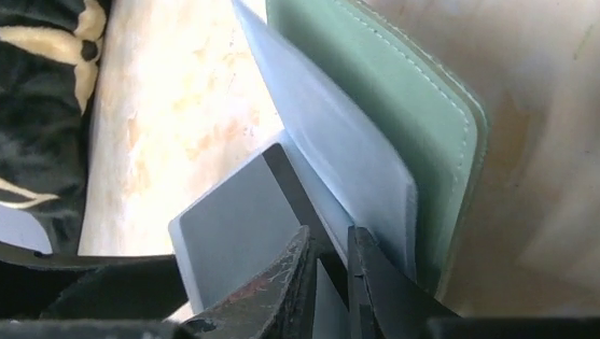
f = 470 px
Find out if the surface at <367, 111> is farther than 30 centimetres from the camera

no

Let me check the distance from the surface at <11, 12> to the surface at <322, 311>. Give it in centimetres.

About 41.7 centimetres apart.

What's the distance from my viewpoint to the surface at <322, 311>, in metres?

Roughly 0.146 metres.

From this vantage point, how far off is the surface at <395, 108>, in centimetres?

I'd estimate 11.9 centimetres.

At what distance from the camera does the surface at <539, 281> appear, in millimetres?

108 millimetres, roughly.

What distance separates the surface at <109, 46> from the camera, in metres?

That's 0.498 metres.

